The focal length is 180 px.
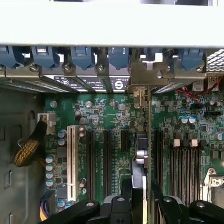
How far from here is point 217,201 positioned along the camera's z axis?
216 mm

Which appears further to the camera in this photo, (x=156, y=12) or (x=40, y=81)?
(x=40, y=81)

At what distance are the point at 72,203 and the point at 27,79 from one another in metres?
0.161

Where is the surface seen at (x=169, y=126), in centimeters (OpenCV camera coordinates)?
(7.0, 1.8, 22.0)

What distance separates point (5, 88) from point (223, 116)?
236 mm

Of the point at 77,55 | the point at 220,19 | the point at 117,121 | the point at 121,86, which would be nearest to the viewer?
the point at 220,19

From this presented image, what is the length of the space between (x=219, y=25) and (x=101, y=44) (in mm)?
46

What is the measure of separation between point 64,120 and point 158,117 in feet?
0.372

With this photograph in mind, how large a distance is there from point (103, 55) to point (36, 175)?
170 mm

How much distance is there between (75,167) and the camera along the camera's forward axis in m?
0.215

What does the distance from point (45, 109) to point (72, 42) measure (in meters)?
0.170

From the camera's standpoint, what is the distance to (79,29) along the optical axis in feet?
0.230

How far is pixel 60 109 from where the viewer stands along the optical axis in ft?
0.740

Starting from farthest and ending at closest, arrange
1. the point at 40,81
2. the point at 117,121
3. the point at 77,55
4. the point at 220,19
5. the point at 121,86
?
the point at 117,121 → the point at 121,86 → the point at 40,81 → the point at 77,55 → the point at 220,19

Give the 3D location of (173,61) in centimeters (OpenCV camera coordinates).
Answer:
(3.7, -3.1, 10.9)

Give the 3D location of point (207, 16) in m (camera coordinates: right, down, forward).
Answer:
(0.037, -0.037, 0.069)

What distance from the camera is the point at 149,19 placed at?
0.069 m

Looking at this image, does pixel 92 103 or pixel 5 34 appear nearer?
pixel 5 34

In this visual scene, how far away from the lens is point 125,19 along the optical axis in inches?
2.73

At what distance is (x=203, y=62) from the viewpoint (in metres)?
0.110

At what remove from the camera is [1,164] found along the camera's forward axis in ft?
0.511

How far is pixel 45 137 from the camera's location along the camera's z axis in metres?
0.225
